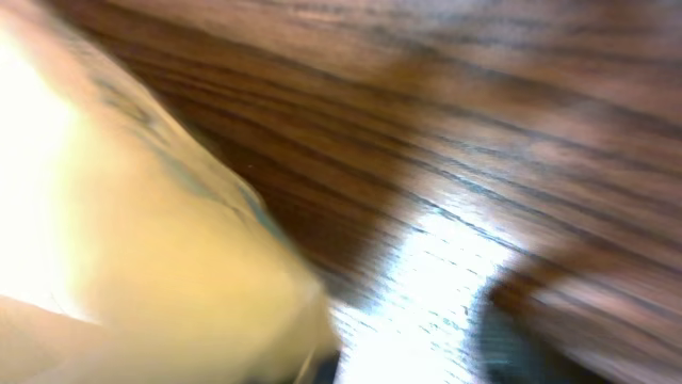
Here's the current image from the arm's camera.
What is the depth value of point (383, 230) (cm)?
9.9

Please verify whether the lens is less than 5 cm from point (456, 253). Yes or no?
No.

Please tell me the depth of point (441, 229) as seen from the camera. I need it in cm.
9.1

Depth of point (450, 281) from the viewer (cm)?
9.6

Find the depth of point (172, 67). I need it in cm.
11.3

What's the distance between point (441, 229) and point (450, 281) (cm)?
1.6

